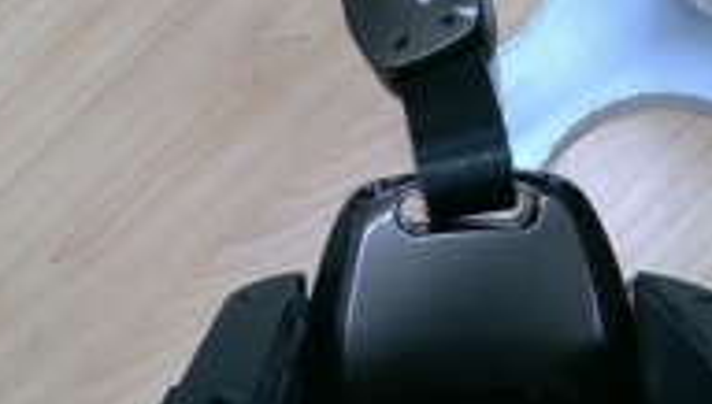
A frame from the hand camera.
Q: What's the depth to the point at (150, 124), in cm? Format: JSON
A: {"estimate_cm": 38.0}
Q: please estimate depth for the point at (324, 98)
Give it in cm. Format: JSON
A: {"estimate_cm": 36.4}
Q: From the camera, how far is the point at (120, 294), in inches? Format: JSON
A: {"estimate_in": 14.3}
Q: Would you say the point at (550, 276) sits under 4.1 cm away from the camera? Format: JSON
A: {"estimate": false}
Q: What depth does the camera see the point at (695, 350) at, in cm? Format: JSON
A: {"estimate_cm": 8.1}
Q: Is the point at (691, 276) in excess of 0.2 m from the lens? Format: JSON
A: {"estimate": true}
